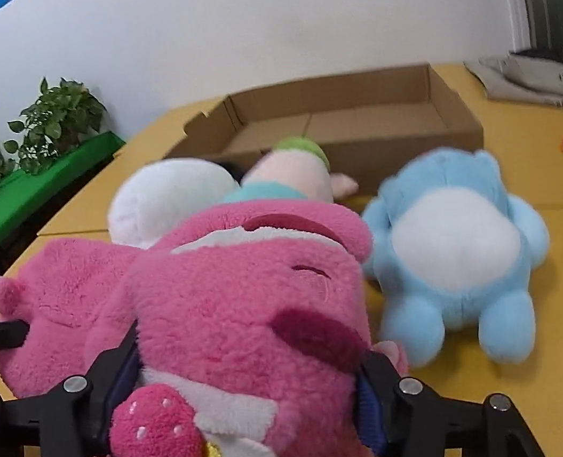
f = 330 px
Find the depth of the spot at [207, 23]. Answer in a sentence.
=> Measured from the camera, the spot at [207, 23] is 0.953 m away.
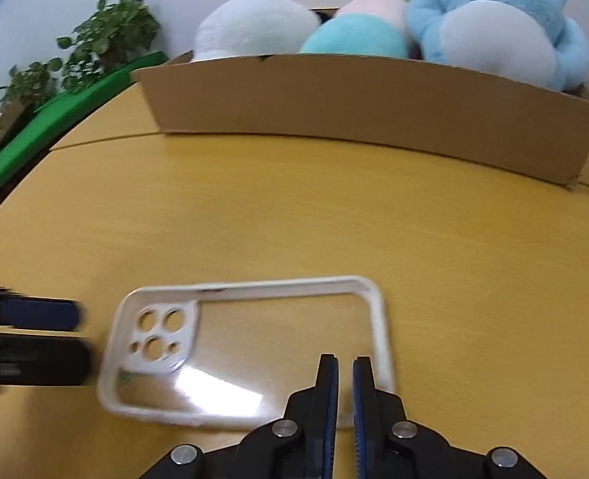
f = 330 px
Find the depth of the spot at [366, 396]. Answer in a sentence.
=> Measured from the camera, the spot at [366, 396] is 0.087 m away.
